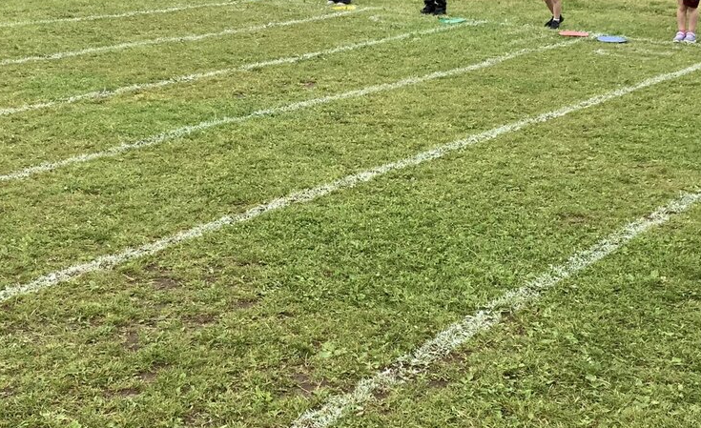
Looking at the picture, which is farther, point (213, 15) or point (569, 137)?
point (213, 15)

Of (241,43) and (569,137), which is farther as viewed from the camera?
(241,43)

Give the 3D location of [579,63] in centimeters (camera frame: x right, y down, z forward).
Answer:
(230, -152, 1028)

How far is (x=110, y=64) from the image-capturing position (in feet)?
32.8

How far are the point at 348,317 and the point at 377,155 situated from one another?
8.65 ft

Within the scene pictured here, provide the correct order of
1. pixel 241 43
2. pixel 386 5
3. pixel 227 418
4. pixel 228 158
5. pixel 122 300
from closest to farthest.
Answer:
pixel 227 418, pixel 122 300, pixel 228 158, pixel 241 43, pixel 386 5

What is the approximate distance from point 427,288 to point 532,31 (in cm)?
788

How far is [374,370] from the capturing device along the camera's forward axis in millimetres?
4106

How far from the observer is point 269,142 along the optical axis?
7.31m

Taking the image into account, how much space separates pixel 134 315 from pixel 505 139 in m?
3.72

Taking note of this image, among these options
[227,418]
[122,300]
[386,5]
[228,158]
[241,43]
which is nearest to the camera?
[227,418]

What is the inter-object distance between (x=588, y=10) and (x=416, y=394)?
11.0 metres

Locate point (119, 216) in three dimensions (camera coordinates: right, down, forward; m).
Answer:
(-1.33, 0.02, 5.77)

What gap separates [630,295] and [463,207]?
1.40 m

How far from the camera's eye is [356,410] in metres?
3.82

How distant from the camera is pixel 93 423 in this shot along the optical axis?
12.1ft

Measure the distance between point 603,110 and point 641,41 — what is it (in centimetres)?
362

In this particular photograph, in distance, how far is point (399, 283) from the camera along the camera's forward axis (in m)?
4.92

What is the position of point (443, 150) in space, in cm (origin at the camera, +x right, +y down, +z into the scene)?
(66, -45, 719)

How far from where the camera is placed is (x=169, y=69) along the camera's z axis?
983 cm

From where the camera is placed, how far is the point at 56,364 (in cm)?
409

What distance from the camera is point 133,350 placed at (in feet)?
13.9

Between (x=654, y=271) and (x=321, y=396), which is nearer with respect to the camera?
(x=321, y=396)
